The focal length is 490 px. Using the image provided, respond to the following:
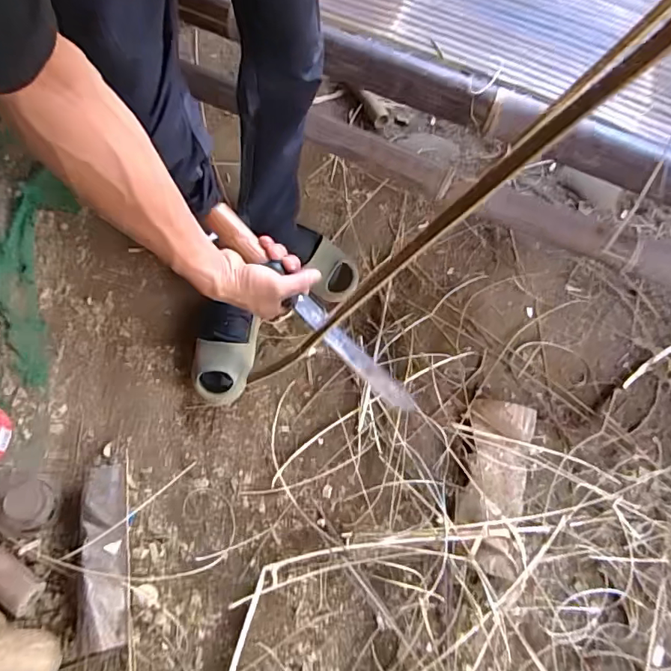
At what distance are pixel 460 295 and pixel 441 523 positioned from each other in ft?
1.49

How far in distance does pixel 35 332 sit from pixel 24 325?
0.03 m

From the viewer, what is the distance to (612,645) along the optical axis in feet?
2.58

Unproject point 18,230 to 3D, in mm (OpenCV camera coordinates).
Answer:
(-681, -224, 1027)

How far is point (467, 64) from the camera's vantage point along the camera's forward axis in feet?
2.72

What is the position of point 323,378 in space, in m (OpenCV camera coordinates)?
(-0.024, 0.085, 0.955)

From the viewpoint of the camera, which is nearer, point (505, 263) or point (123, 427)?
point (123, 427)

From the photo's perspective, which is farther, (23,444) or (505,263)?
(505,263)

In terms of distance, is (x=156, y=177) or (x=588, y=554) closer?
(x=156, y=177)

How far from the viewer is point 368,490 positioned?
85.6 centimetres

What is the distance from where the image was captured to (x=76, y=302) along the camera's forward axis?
0.99m

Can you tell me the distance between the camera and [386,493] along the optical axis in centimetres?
86.4

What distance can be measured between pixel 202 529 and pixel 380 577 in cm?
31.2

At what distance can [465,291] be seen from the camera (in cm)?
102.4

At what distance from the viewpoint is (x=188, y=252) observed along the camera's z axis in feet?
1.52

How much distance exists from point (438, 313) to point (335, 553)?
50.3 cm

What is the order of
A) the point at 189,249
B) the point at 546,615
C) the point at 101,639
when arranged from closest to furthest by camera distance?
the point at 189,249, the point at 101,639, the point at 546,615

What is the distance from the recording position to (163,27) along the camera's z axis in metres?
0.54

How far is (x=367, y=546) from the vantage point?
31.68 inches

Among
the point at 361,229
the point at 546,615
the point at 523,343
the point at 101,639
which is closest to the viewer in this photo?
the point at 101,639

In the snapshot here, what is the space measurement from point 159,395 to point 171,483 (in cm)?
16.8

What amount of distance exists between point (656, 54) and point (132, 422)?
898 millimetres

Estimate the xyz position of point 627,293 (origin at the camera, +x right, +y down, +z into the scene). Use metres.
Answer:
(0.614, -0.088, 1.056)
